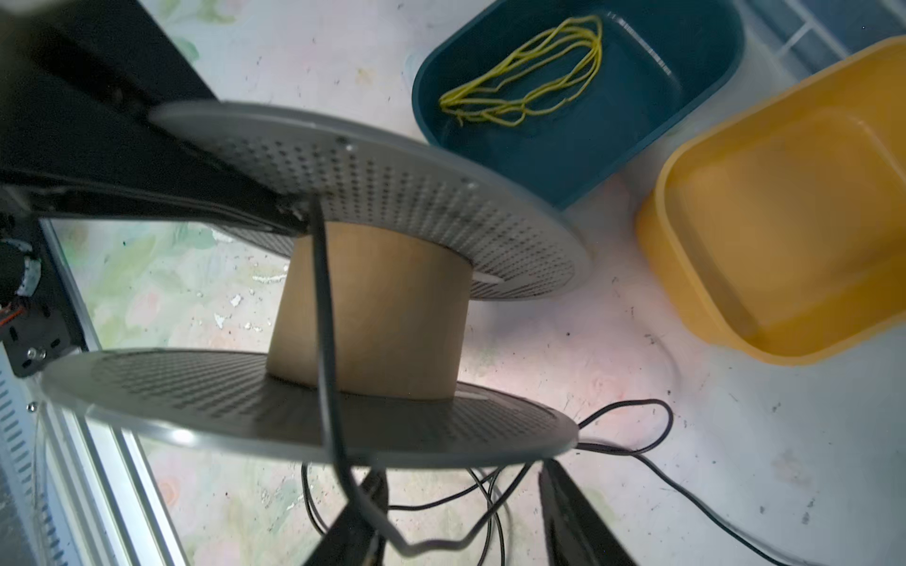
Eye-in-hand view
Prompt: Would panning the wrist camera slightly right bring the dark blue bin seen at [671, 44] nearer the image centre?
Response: yes

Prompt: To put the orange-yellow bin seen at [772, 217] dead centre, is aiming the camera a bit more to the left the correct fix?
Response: no

